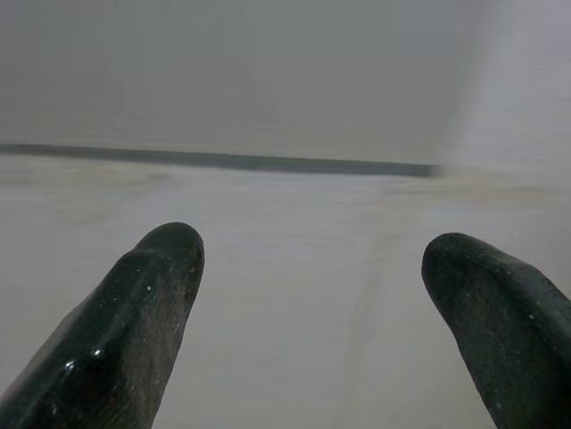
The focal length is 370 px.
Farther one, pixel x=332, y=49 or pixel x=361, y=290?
Pixel x=361, y=290 is more distant.
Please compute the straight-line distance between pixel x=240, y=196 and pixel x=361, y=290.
Close to 140 mm.
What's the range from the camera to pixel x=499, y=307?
The camera is 69 mm from pixel x=499, y=307.
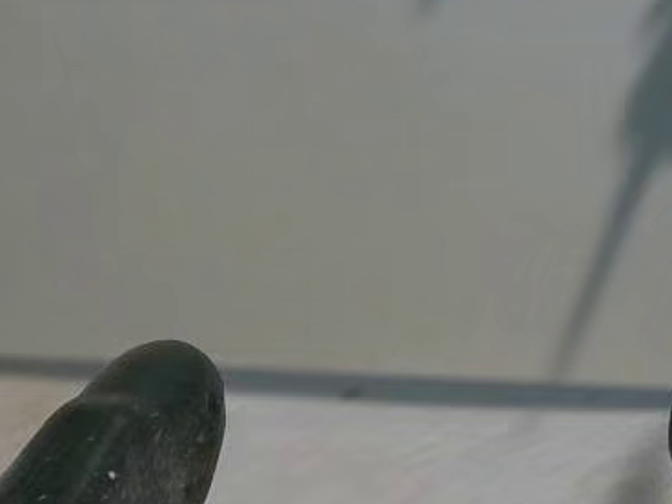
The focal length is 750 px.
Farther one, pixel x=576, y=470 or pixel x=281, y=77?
Pixel x=576, y=470 is more distant.
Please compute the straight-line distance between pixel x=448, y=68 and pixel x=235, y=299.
Close to 84 mm.
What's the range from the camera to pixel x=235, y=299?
The camera is 207 mm from pixel x=235, y=299.
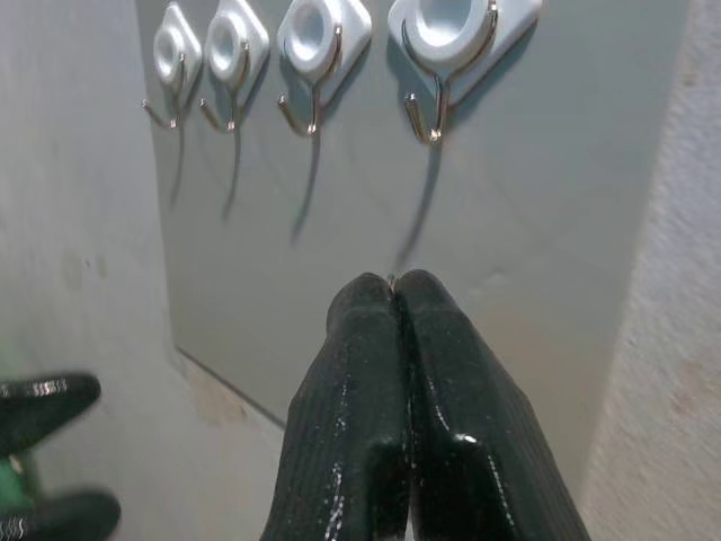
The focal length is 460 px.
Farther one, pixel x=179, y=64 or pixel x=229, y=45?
Pixel x=179, y=64 is more distant.
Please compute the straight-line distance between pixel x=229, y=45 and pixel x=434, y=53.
Close to 120 mm.
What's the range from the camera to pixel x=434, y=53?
The camera is 146 mm from pixel x=434, y=53.
